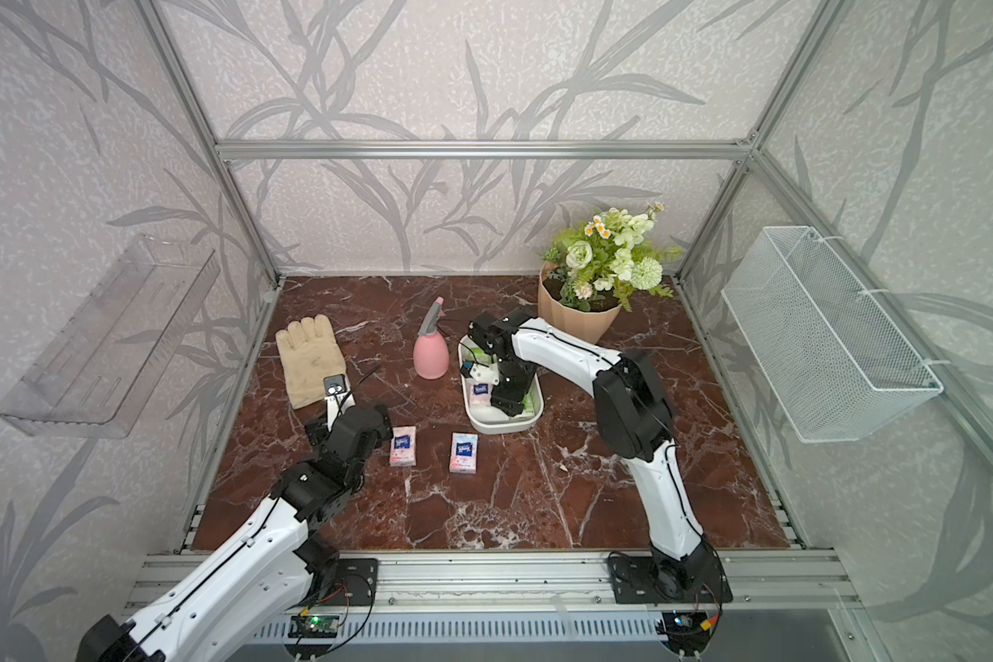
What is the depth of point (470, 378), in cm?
90.7
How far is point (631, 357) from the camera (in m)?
0.585
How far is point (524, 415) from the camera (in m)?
0.929
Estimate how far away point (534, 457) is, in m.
0.897
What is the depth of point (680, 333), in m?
1.109
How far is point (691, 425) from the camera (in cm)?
94.5
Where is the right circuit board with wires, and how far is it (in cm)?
(685, 632), 73.5 cm
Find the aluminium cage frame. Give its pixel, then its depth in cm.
(666, 584), 66.5 cm
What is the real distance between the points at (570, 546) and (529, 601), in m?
0.119
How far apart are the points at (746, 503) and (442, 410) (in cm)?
62.8
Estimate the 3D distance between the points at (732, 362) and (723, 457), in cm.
27.6
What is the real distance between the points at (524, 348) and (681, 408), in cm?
50.1
